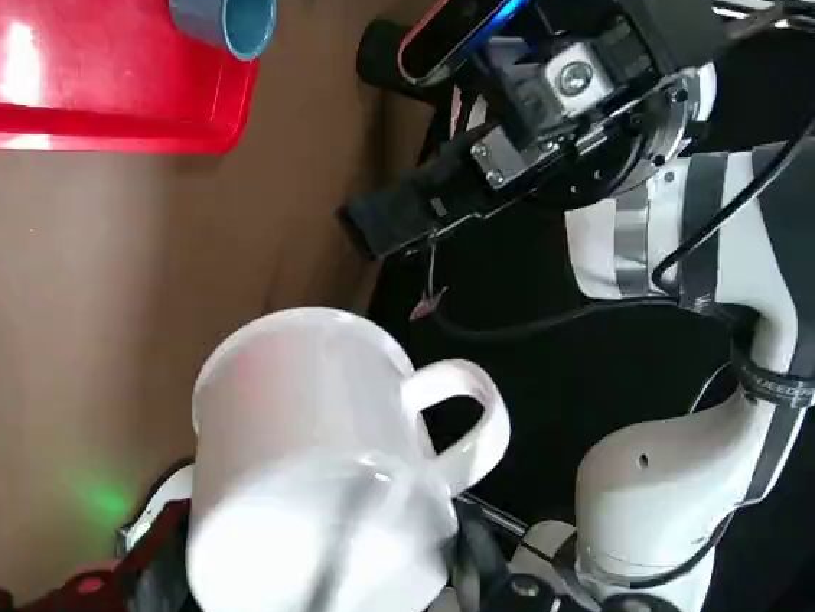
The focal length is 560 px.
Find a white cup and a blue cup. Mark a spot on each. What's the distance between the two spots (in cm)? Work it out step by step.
White cup: pixel (322, 518), depth ≈ 12.4 cm
Blue cup: pixel (232, 16), depth ≈ 51.6 cm
Offset in the image plane ≈ 35.6 cm
Depth offset = 51.6 − 12.4 = 39.2 cm
Distance = √(offset in the image plane² + depth offset²) = √(35.6² + 39.2²) = 53.0 cm
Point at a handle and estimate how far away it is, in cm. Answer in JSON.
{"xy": [473, 456], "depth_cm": 14.3}
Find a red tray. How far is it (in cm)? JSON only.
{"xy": [46, 67], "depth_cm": 42.0}
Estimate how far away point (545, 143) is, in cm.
23.2
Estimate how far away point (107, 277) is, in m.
0.57
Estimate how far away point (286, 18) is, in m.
0.64
